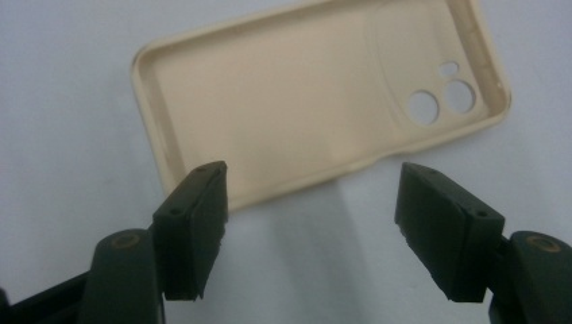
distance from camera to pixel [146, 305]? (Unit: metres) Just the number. 0.048
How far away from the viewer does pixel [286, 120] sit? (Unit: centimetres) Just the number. 14.2
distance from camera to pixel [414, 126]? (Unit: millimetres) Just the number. 148
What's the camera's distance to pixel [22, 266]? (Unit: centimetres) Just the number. 12.6
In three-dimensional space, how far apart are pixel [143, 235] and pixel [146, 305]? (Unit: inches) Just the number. 0.8
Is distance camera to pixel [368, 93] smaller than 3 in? No
